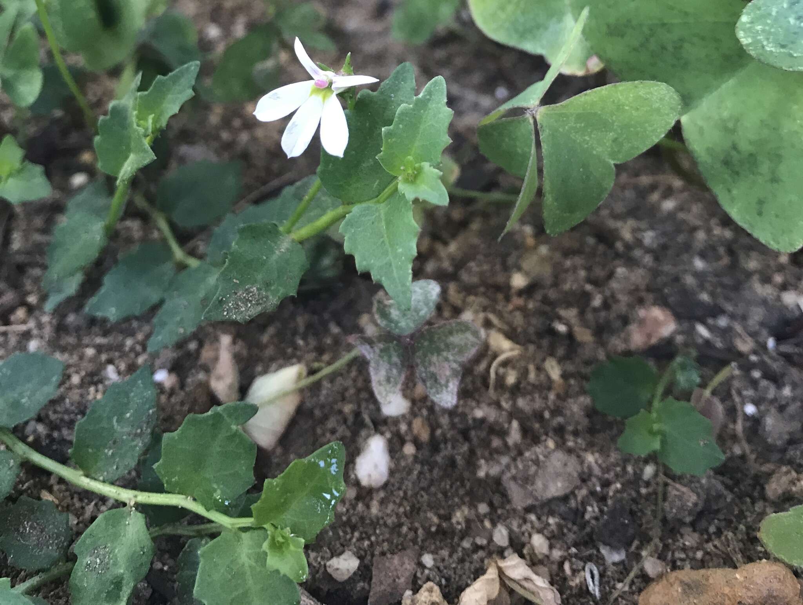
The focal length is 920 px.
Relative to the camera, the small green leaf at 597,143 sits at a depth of one hundred twenty-four millimetres.
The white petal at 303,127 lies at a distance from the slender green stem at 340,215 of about thirteen millimetres.
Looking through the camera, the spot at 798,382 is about one hundred thirty-six millimetres away.
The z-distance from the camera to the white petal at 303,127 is one hundred thirteen millimetres.
